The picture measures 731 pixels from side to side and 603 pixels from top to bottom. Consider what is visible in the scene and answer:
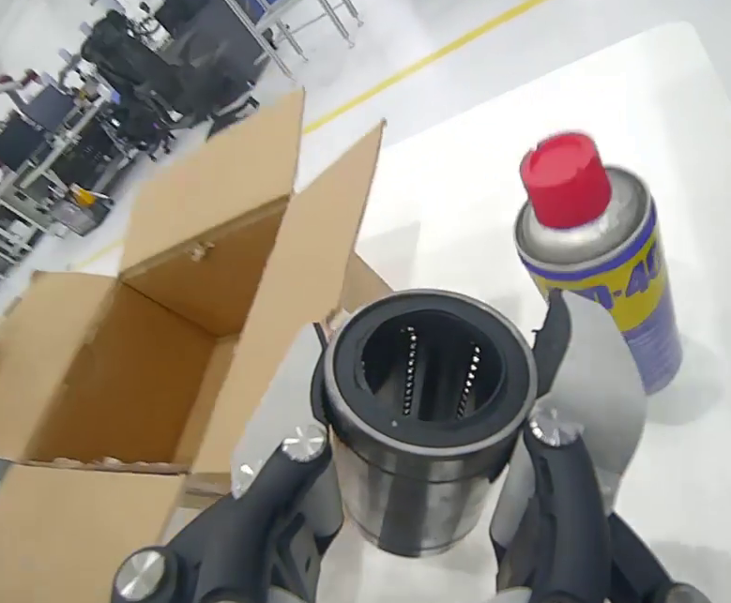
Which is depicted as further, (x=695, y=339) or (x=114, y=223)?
(x=114, y=223)

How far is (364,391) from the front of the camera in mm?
100

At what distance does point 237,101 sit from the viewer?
3.809 metres

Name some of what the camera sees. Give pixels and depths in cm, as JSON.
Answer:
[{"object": "steel linear bearing", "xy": [427, 453], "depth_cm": 8.9}, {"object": "spray can", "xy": [599, 262], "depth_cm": 19.2}]

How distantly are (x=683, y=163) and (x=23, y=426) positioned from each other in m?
0.682

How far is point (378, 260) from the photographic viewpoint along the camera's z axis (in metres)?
0.549

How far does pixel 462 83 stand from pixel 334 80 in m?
1.339

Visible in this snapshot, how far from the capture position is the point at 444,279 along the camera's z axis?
46.5 centimetres

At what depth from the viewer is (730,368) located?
0.865 feet

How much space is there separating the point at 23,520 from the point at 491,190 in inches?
20.63

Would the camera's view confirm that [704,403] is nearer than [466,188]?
Yes

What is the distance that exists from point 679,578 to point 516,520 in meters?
0.230

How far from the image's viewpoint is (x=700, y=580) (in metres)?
0.216

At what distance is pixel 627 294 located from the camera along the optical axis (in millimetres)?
207

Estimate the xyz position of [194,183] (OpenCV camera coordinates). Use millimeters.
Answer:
(-190, -126, 516)

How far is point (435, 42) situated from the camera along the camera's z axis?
248.2 cm

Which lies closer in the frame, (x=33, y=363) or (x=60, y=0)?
(x=33, y=363)

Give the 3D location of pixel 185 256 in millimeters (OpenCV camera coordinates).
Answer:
(-193, -44, 492)
